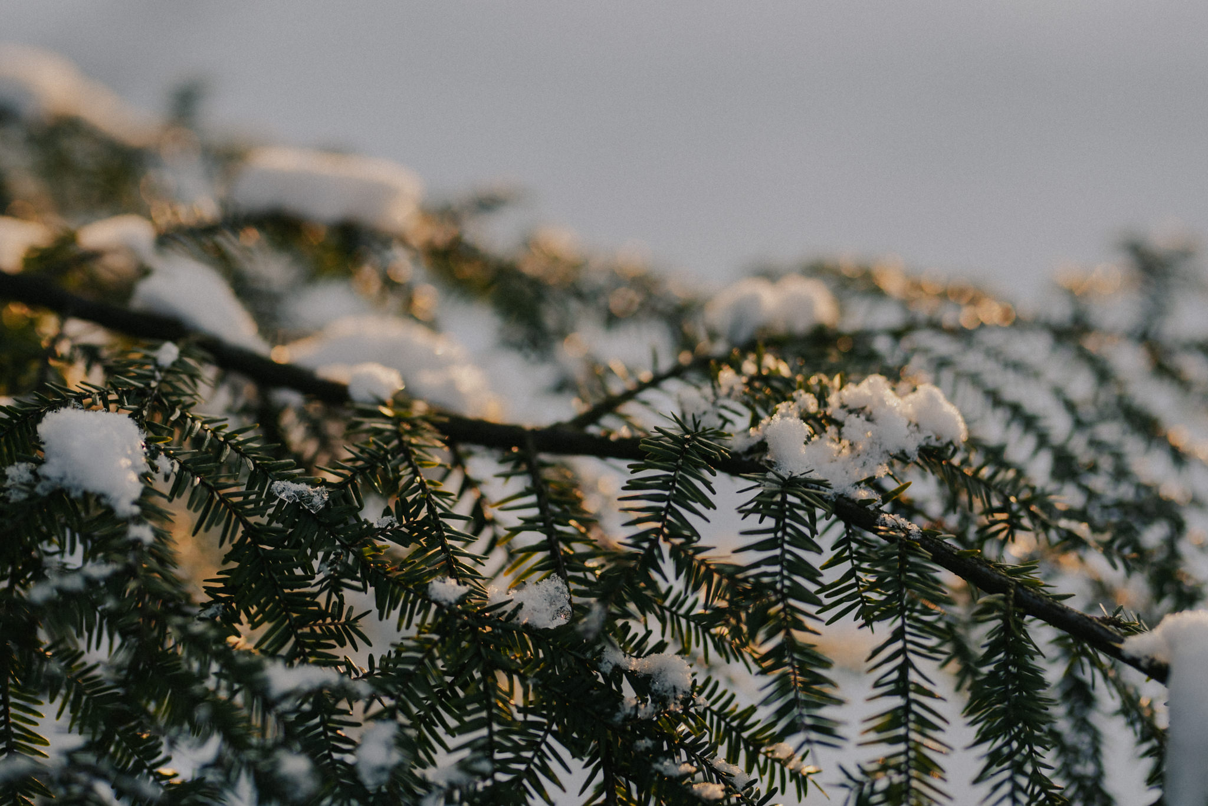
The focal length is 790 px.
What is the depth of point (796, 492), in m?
0.279
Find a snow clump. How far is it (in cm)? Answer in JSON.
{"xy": [858, 430], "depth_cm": 31.0}
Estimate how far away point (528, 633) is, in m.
0.271
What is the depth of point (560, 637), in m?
0.267
